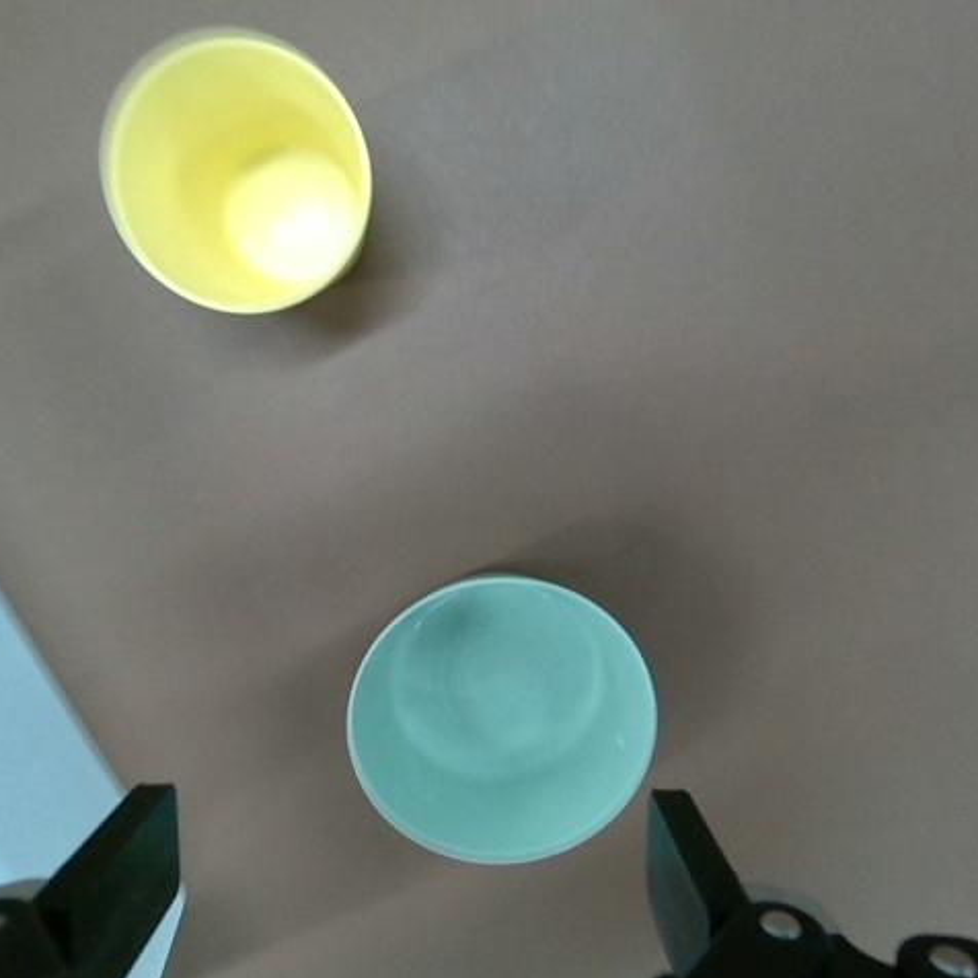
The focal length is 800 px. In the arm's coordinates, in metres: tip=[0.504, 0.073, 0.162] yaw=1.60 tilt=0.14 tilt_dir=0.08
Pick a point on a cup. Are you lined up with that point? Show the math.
Cup: pixel (504, 699)
Going straight down, the gripper lands at: (438, 554)
Offset right in the picture ≈ 0.027 m
Offset up in the picture ≈ -0.068 m
Picture right, in the arm's axes = (cos(yaw), sin(yaw)) = (cos(1.60), sin(1.60)) = (-0.029, 1.000)
Picture up, in the arm's axes = (-sin(yaw), cos(yaw)) = (-1.000, -0.029)
Move = offset right × picture right + offset up × picture up = 0.027 × (-0.029, 1.000) + (-0.068) × (-1.000, -0.029) = (0.067, 0.029) m
New position = tip + move = (0.504, 0.073) + (0.067, 0.029) = (0.571, 0.102) m
Distance to move = √(0.067² + 0.029²) = 0.073 m
Lined up (within 0.02 m)? 0.073 ≥ 0.02, so no
